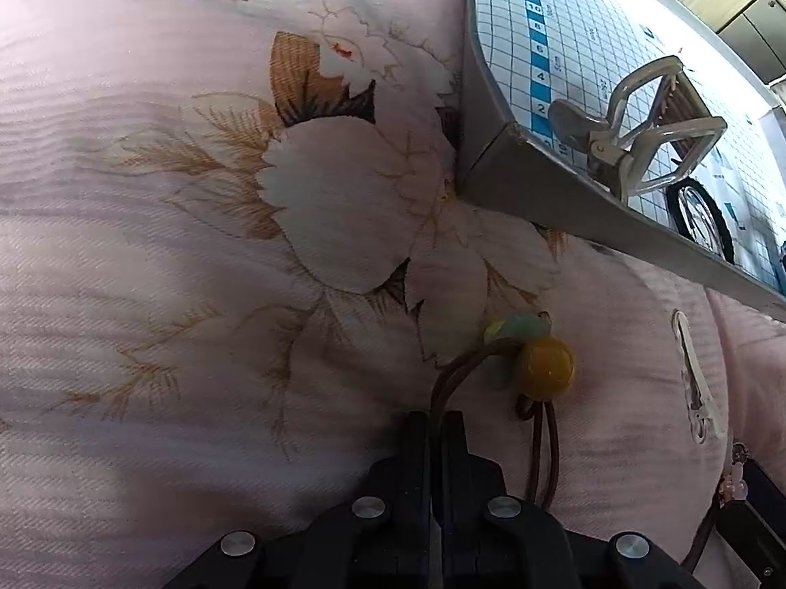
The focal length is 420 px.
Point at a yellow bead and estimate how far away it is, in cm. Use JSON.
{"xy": [546, 363], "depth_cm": 10.5}
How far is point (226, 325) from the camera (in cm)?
8.0
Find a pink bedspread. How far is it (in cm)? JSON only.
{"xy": [182, 252], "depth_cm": 7.8}
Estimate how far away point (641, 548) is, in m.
0.062
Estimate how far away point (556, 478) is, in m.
0.110
